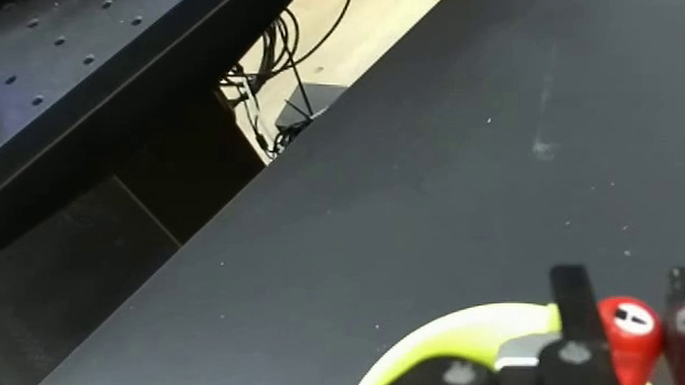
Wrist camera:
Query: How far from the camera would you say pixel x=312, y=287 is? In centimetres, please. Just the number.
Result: 37.2
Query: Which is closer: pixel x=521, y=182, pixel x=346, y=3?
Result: pixel x=521, y=182
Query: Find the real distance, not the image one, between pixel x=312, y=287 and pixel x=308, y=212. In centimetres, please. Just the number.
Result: 4.5
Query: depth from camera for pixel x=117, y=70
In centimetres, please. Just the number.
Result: 42.1
